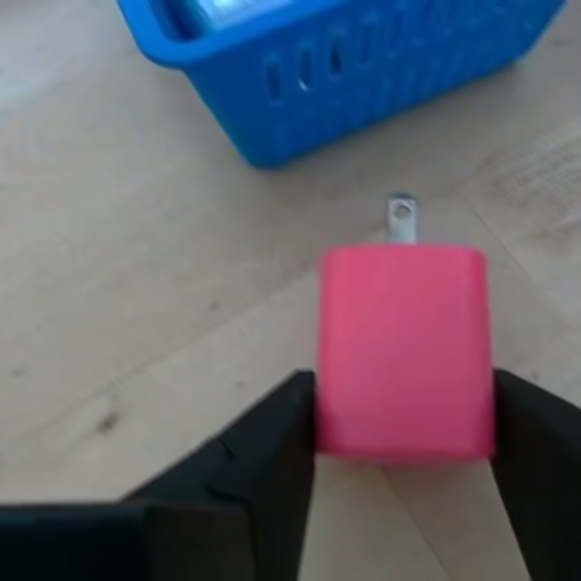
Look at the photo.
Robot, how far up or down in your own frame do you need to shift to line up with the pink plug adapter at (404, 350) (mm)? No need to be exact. up by 15 mm
